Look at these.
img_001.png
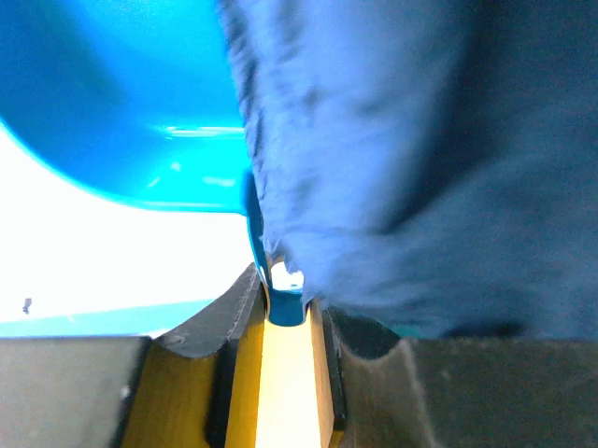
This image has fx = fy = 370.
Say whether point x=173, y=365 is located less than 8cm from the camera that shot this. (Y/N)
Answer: Y
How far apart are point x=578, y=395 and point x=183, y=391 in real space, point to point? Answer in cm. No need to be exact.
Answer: 4cm
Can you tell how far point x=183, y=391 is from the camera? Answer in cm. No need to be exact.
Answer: 4cm
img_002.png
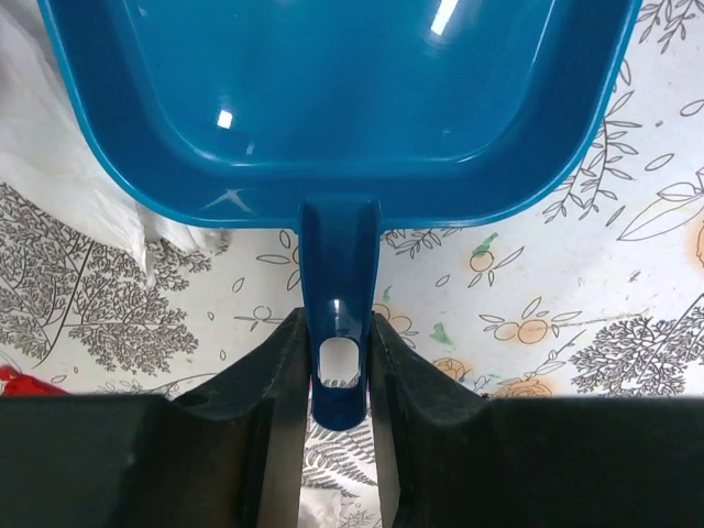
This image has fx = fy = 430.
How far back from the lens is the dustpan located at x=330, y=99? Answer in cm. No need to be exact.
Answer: 11cm
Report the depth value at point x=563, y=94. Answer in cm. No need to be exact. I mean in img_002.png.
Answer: 10cm
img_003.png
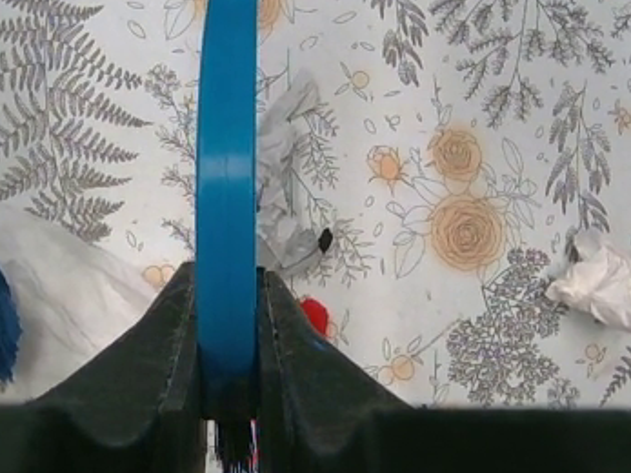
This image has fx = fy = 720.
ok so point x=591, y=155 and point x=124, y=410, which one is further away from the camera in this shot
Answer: Point x=591, y=155
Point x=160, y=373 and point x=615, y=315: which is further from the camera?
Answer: Point x=615, y=315
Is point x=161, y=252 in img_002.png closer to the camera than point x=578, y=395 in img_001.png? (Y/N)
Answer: N
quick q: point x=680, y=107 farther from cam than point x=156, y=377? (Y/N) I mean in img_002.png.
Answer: N
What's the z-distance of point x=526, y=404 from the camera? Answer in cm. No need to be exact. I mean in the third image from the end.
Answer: 3cm
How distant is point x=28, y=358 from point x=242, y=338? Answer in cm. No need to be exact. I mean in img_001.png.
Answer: 5cm
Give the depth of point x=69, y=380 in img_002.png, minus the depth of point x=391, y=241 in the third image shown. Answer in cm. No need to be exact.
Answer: -19cm
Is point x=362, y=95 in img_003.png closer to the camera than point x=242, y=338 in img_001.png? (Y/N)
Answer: N
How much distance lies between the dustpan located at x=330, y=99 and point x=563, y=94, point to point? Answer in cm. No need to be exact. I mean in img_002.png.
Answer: 6cm
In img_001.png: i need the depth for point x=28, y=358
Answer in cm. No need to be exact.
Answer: 3cm
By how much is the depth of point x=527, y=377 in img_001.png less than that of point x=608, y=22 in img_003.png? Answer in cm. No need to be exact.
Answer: 38cm
